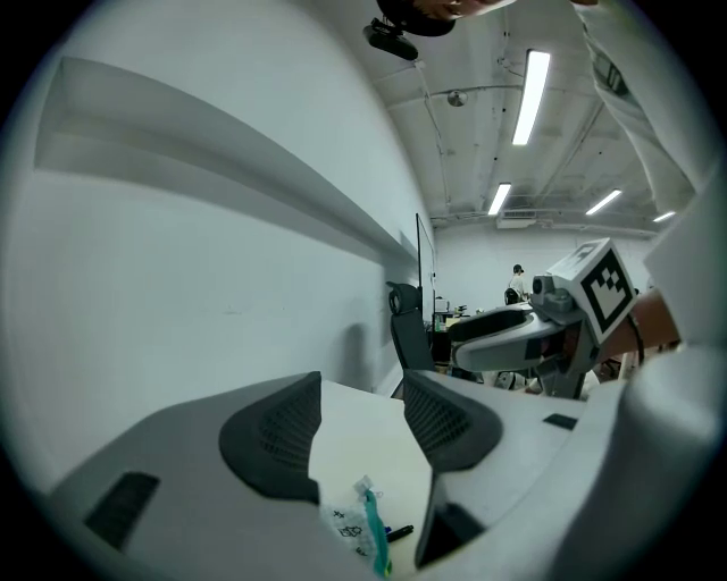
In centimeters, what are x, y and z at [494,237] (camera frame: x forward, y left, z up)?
(372.3, -343.7, 132.3)

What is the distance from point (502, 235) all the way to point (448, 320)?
3.431 meters

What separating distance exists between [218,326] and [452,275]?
14.966 ft

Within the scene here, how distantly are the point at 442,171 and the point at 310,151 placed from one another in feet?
9.362

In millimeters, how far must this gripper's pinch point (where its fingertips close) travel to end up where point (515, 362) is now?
127

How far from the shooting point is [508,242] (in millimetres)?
3577

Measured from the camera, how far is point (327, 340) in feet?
2.466

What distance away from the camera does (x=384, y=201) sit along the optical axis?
1.027 metres

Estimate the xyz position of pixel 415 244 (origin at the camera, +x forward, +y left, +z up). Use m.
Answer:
(1.833, -0.585, 0.490)

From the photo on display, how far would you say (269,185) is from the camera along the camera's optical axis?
1.616ft

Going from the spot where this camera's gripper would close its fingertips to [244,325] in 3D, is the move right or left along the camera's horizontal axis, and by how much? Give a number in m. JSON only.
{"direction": "left", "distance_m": 0.348}

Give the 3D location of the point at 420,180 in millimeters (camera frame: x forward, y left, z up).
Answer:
(2666, -1033, 1913)

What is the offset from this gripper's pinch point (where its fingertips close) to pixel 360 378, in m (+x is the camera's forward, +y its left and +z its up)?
(0.887, 0.021, -0.511)

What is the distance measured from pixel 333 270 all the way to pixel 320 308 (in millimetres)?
195

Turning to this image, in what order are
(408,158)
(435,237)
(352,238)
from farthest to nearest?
(435,237), (408,158), (352,238)

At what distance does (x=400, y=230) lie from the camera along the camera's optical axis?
51.38 inches

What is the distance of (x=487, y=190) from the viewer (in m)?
2.683

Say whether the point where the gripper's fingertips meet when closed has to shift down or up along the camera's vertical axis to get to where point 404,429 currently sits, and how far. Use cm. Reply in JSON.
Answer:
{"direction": "down", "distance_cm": 29.9}

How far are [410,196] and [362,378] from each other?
77.37 inches

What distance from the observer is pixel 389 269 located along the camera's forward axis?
1483 millimetres

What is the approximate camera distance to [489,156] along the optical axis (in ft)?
6.150

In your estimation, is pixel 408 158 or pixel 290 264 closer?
pixel 290 264

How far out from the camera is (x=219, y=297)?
1.224 feet

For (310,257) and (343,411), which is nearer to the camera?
(343,411)

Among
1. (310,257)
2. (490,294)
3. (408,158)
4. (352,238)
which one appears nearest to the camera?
(310,257)

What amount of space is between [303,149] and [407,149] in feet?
7.599
